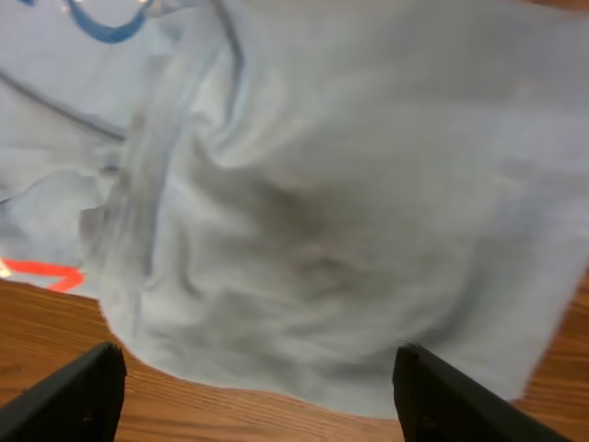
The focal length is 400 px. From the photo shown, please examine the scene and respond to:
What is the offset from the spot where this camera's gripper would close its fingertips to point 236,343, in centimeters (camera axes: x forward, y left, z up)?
(12.6, 2.4, -3.4)

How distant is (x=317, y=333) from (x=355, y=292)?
0.031m

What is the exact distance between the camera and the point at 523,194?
0.605 ft

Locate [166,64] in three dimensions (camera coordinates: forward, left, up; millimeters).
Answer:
(197, 65, 80)

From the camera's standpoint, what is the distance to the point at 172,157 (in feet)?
0.677

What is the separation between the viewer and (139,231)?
211 millimetres

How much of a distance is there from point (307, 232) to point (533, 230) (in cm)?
10.1

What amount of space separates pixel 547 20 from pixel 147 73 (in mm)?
179

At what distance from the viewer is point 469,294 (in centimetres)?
19.9

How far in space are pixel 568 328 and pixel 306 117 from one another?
0.157 meters

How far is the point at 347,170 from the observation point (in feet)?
0.639

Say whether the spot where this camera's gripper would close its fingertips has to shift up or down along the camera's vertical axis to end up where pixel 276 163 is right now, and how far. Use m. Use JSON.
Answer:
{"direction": "up", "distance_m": 0.063}

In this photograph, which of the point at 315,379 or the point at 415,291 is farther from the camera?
the point at 315,379

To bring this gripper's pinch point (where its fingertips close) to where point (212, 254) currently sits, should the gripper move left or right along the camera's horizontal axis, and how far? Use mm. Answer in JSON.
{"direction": "left", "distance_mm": 34}

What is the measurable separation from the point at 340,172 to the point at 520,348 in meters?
0.122

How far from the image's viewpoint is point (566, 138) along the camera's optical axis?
6.94 inches

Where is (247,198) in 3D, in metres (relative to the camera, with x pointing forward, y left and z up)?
(0.203, 0.024, 0.012)

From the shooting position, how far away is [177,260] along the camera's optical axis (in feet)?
0.689

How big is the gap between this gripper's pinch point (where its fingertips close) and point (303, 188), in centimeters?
11.8

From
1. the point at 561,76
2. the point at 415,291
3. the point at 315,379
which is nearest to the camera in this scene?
the point at 561,76

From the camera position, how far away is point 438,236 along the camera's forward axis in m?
0.195

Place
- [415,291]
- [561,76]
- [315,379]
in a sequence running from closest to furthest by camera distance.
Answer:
[561,76] → [415,291] → [315,379]

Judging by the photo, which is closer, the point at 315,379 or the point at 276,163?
the point at 276,163

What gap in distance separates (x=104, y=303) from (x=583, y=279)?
0.239 metres

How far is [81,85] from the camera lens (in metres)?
0.208

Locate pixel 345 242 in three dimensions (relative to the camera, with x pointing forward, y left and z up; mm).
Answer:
(202, -25, -11)
